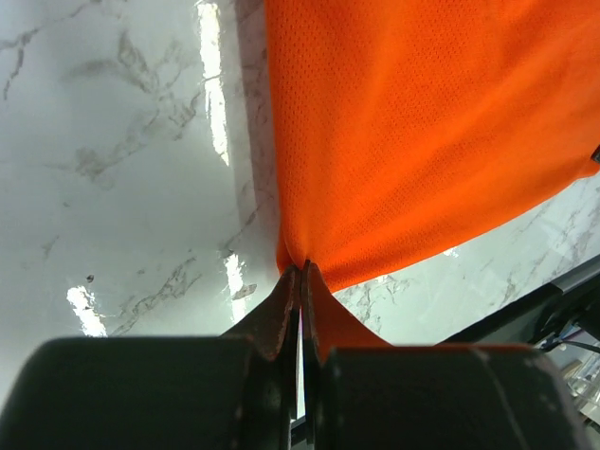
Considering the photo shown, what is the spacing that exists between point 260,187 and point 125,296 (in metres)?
0.060

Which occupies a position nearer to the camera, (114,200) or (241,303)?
(114,200)

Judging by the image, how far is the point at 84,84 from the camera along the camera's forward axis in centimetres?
8.9

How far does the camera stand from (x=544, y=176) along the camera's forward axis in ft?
0.714

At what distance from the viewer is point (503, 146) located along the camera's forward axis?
18.0 centimetres

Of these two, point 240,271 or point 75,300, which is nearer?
point 75,300

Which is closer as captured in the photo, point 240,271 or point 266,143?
point 266,143

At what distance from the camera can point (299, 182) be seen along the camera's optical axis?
0.129m

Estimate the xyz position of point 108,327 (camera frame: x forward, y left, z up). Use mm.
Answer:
(131, 68, -36)

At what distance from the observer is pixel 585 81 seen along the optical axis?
7.27 inches

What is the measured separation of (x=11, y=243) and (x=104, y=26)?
6.3cm

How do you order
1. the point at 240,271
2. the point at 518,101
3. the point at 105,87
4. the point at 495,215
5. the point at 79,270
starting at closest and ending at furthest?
the point at 105,87, the point at 79,270, the point at 240,271, the point at 518,101, the point at 495,215

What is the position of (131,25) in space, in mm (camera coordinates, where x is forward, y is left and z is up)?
(87, 40, 47)

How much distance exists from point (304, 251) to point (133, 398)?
0.117 meters

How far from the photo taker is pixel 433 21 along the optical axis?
0.406 feet

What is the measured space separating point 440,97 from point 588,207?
24.8cm

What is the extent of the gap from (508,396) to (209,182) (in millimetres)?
105

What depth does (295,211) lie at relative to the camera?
0.135 meters

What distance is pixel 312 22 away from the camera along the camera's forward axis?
0.103 m

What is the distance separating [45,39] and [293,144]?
6.8cm

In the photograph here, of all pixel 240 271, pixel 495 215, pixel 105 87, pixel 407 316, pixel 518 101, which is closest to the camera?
pixel 105 87

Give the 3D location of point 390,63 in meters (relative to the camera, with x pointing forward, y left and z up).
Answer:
(0.124, -0.031, 0.054)

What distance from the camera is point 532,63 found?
157 millimetres
